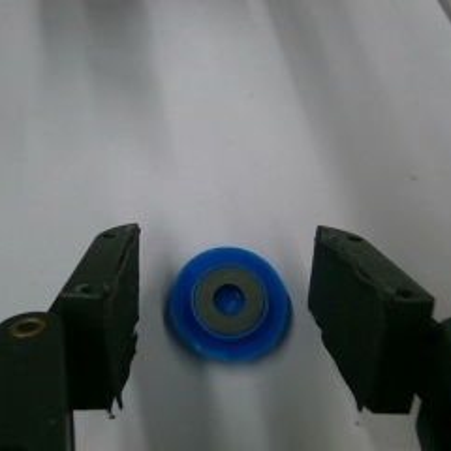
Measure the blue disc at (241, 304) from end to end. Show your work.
Actual span ≈ 3.0 cm
Opposite edges: (170, 304), (290, 304)
Span in the image = 290 − 170 = 120 px
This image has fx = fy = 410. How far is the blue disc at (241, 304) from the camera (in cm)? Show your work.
Depth = focal length × actual span / span in the image = 410 × 3.0 / 120 = 10.2 cm
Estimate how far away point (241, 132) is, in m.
0.132
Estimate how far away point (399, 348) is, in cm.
6.4
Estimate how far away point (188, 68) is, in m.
0.144
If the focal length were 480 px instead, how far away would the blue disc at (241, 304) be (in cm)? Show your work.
Depth = focal length × actual span / span in the image = 480 × 3.0 / 120 = 12.0 cm
